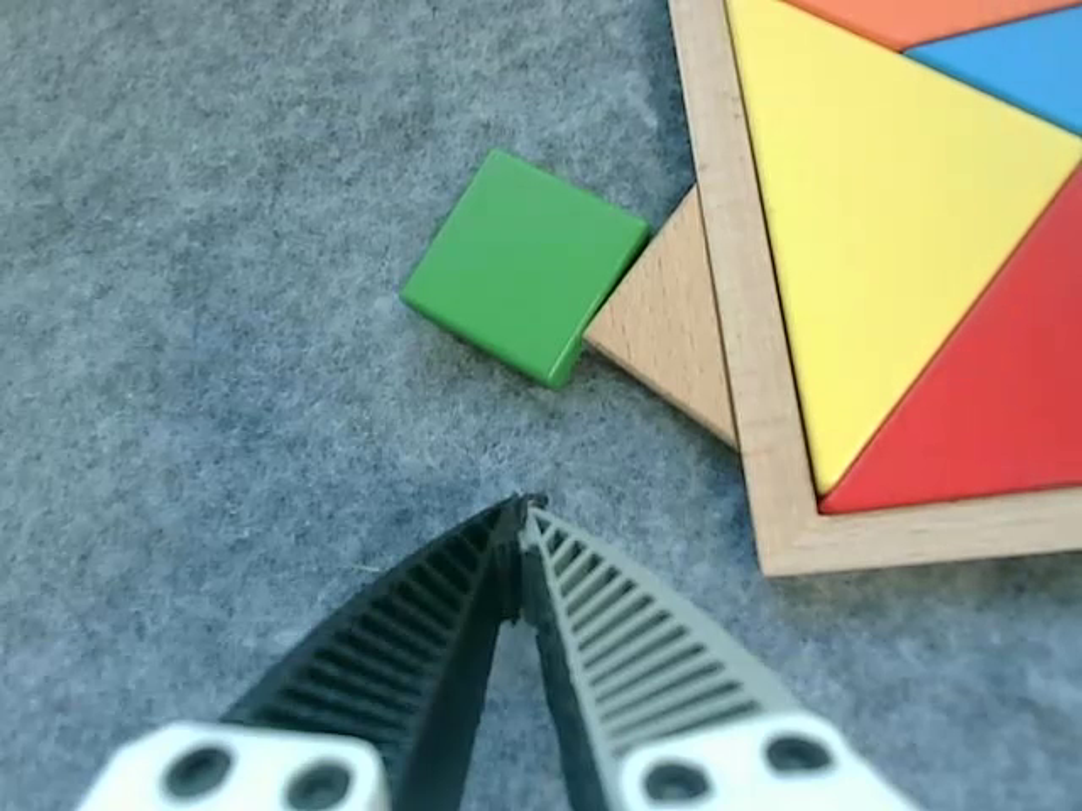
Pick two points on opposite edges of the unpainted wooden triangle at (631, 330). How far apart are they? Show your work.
Real span ≈ 2.4 cm
Endpoints: (583, 338), (717, 317)
Span in the image = √((717 − 583)² + (338 − 317)²) = 136 px
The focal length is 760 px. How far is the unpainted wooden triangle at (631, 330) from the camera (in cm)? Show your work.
Depth = focal length × real span / span in the image = 760 × 2.4 / 136 = 13.4 cm
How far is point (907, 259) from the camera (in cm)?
12.7
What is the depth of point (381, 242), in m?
0.167
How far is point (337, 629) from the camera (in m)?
0.097
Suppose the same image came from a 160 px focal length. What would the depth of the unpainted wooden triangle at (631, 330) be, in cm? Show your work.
Depth = focal length × real span / span in the image = 160 × 2.4 / 136 = 2.8 cm
